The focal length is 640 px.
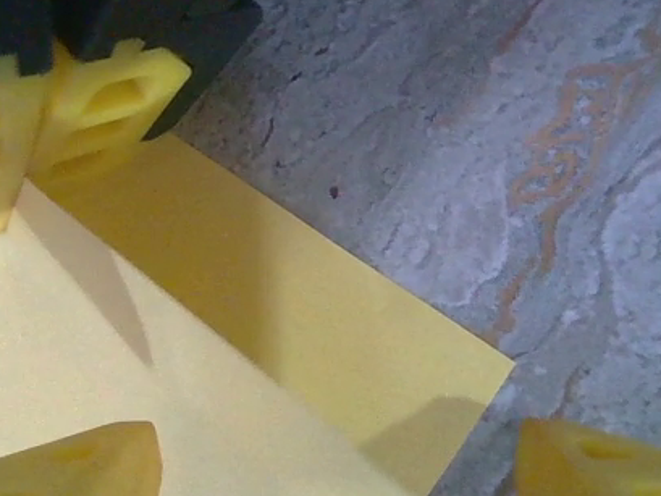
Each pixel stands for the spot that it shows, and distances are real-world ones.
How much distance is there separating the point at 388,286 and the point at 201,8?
0.209 feet

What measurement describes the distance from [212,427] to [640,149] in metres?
0.093

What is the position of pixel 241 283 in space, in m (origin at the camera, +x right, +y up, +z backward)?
(-0.017, -0.007, -0.125)

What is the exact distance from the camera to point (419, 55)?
11.5cm

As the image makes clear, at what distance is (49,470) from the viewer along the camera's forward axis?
75 millimetres

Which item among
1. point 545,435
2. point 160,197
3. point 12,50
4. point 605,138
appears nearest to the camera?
point 12,50

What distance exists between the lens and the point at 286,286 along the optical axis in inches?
4.77

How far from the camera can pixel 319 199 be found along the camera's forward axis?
0.402ft

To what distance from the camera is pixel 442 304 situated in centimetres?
11.5

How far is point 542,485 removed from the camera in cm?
8.5

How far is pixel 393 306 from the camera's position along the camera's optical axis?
0.116 m

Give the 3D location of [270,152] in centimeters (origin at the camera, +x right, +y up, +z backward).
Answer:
(-1.2, 1.9, -12.6)

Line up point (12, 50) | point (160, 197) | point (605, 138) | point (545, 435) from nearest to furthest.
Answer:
point (12, 50), point (545, 435), point (605, 138), point (160, 197)

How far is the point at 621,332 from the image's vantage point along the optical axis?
0.344ft

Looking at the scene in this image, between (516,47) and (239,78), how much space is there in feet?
0.178

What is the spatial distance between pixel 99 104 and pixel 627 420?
9.5 cm

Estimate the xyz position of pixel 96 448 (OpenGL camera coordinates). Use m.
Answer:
(-0.030, -0.026, -0.082)

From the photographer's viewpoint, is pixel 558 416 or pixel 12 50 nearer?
pixel 12 50

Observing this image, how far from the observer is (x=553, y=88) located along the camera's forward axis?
0.108 m

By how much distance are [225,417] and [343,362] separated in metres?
0.026

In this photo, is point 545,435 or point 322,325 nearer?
point 545,435

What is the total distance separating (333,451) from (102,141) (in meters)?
0.067
